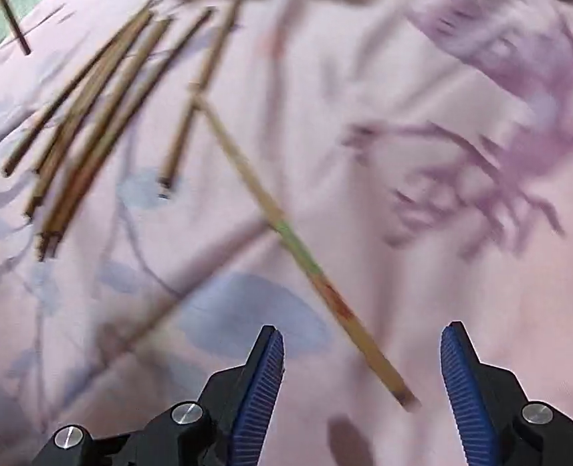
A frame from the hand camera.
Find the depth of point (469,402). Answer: About 0.081 meters.
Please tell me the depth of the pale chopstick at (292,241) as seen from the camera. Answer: About 0.171 meters.
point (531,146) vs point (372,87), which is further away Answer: Point (372,87).
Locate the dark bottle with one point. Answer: Not in this picture.
